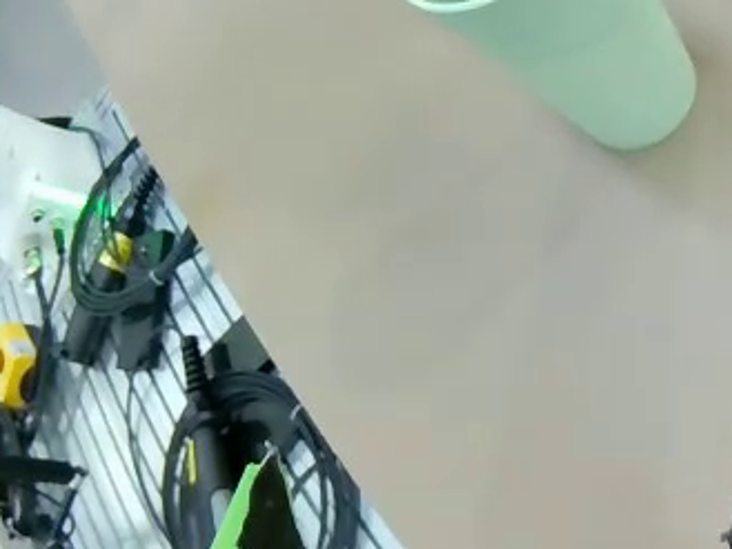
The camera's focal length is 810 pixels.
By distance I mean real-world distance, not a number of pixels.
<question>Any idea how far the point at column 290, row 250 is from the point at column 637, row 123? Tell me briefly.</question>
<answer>Best guess: 24.8 centimetres.</answer>
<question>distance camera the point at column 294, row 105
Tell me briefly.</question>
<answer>Somewhere near 56.0 centimetres.</answer>
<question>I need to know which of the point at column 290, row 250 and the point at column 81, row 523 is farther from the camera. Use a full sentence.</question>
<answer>The point at column 81, row 523 is the more distant one.</answer>
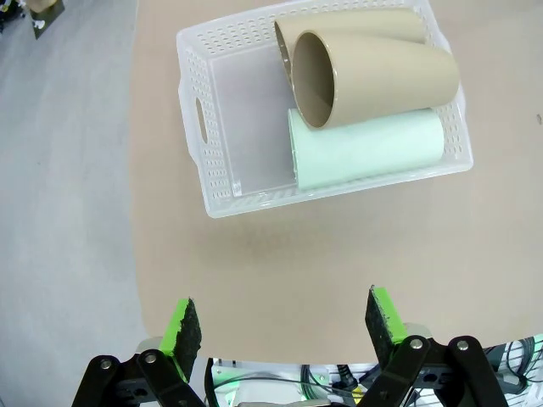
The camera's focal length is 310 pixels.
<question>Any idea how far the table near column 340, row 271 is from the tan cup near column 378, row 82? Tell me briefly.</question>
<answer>Best guess: 24.9 centimetres.</answer>
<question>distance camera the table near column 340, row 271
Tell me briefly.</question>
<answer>Somewhere near 38.8 centimetres.</answer>
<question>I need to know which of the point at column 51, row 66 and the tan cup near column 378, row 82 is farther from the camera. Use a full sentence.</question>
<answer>The point at column 51, row 66 is the more distant one.</answer>
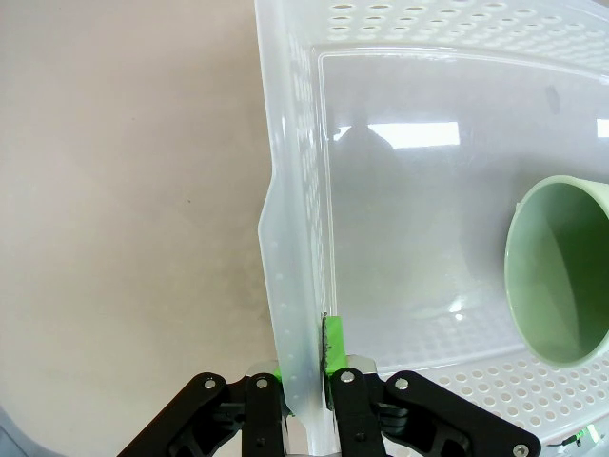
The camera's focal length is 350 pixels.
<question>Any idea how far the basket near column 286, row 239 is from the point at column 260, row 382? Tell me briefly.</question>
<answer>Best guess: 4.5 centimetres.</answer>
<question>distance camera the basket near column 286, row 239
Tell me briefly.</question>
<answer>Somewhere near 9.1 centimetres.</answer>
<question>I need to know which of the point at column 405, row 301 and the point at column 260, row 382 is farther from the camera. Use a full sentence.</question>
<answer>The point at column 405, row 301 is the more distant one.</answer>
